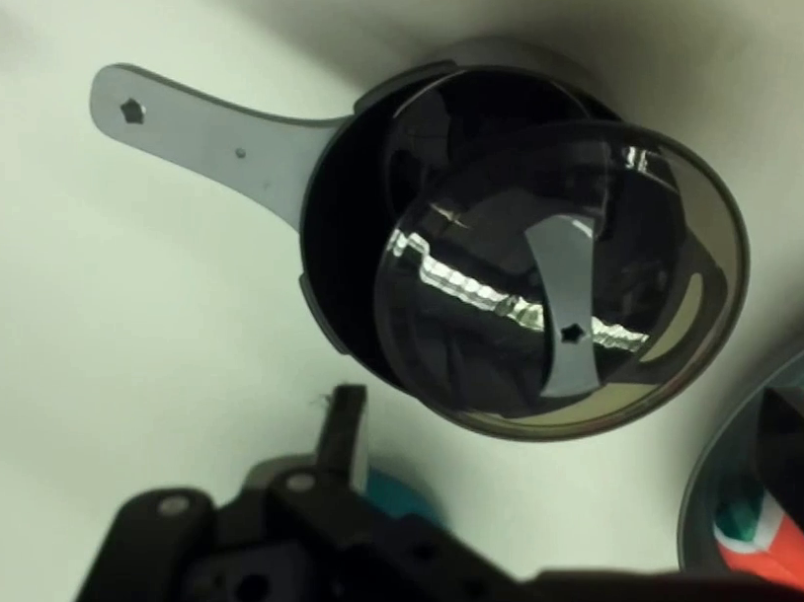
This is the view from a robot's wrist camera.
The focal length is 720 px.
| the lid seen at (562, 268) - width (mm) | 111 |
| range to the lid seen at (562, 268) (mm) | 203 |
